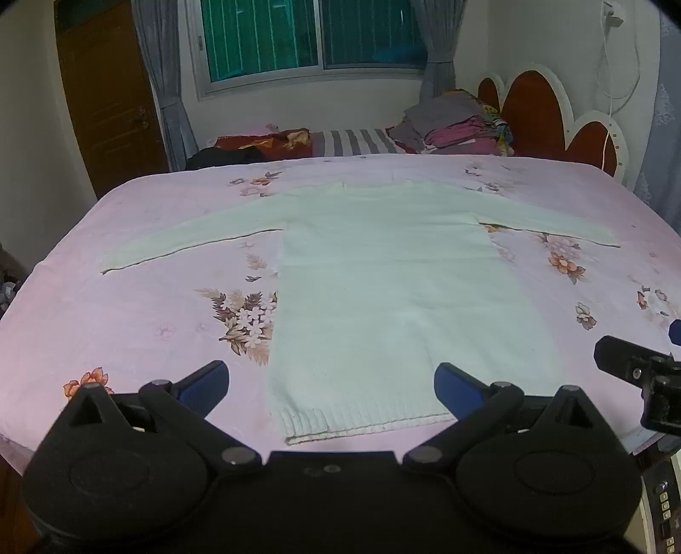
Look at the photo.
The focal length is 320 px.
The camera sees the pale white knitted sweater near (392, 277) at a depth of 46.2 cm.
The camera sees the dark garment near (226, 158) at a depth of 139.2 cm.
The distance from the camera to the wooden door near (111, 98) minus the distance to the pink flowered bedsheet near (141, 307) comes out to 123.5 cm.
